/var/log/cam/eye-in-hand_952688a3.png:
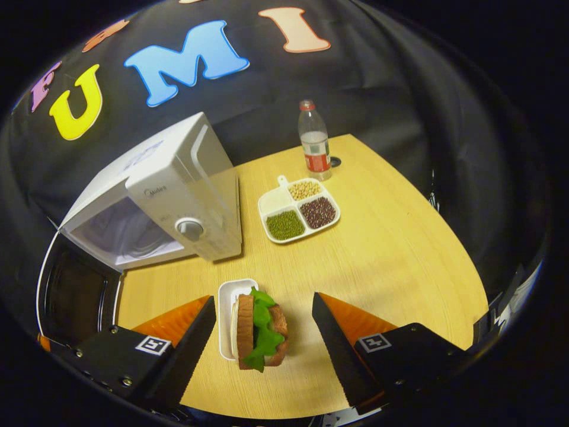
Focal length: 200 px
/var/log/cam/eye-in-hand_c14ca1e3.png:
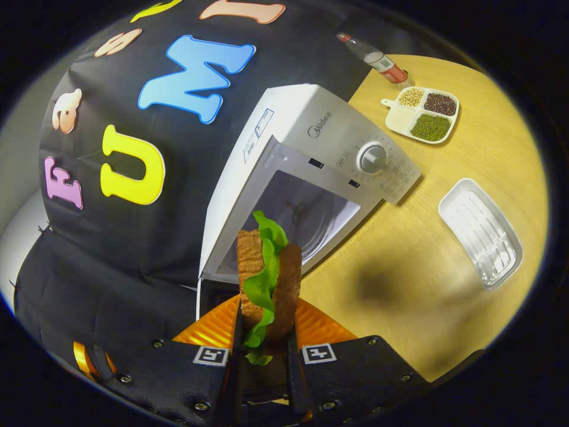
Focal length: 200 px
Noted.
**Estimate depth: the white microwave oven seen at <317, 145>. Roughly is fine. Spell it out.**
one hundred eighty-five millimetres

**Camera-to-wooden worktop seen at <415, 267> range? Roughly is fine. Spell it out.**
two hundred thirty-four millimetres

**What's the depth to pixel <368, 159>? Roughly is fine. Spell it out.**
two hundred two millimetres

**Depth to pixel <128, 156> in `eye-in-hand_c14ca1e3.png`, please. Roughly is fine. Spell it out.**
four hundred fifty-six millimetres

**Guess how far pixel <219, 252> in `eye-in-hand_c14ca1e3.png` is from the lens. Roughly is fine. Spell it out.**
three hundred fifteen millimetres

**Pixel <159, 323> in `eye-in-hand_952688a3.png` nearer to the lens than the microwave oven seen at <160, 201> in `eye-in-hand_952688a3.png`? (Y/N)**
Y

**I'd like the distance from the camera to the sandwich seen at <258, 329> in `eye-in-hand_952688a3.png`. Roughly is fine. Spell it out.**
one hundred sixty-one millimetres

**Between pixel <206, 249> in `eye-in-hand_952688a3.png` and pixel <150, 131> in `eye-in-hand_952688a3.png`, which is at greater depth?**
pixel <150, 131> in `eye-in-hand_952688a3.png`

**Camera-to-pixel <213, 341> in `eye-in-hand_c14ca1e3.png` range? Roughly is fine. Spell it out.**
sixty-six millimetres

